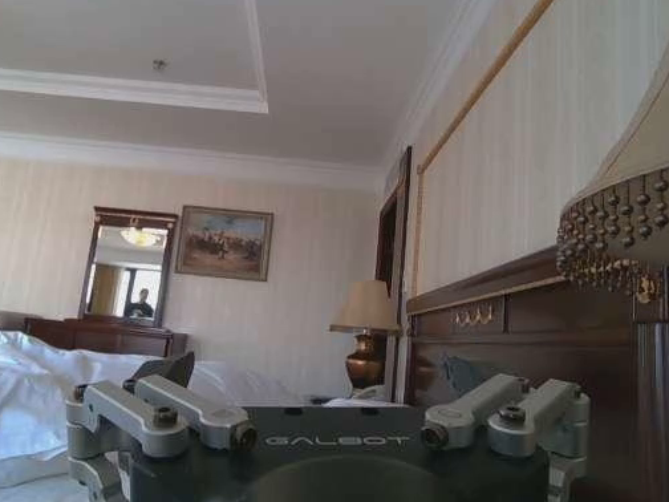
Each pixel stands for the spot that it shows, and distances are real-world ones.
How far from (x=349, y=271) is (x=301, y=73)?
1.874 m

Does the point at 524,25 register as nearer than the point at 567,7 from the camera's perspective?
No

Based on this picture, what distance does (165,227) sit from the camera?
4.380m

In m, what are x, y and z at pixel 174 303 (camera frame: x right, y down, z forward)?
(-1.356, 0.444, 4.320)

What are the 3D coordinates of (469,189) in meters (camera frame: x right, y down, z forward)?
(0.531, -0.246, 2.106)

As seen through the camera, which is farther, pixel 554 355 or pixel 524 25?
pixel 524 25

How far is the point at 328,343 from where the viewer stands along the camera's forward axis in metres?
4.356

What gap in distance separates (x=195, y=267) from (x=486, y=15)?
3085 mm

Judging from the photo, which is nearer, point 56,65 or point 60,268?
point 56,65

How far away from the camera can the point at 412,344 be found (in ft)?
8.498

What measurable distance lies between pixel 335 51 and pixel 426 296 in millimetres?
1443

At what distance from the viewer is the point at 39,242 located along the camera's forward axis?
4315 mm

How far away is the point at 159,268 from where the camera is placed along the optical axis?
4.323 meters

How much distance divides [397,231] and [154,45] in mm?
1942

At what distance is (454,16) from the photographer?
2.443 metres

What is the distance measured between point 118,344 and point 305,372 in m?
1.500

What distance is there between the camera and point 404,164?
3.529 m

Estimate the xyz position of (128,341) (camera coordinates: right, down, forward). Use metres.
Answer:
(-1.546, 0.682, 3.788)

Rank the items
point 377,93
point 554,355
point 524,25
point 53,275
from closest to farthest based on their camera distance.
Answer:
point 554,355 < point 524,25 < point 377,93 < point 53,275

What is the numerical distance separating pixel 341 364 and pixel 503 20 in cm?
305.9

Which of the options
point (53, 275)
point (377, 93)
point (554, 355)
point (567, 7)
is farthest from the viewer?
point (53, 275)

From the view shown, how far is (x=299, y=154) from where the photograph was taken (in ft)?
14.539

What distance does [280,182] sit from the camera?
4.562 m
